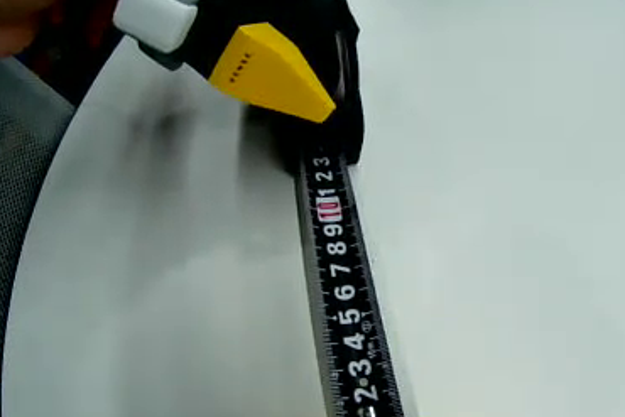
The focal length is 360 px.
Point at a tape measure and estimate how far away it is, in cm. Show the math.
Pixel: (352, 341)
Edges: (313, 310), (375, 296)
Apparent span = √((375 - 313)² + (310 - 296)²) = 64 px
Physical span ≈ 2.4 cm
Distance = focal length · physical span / apparent span = 360 · 2.4 / 64 = 13.5 cm
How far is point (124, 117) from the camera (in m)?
0.21
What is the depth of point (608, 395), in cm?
12.5
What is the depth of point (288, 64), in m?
0.12
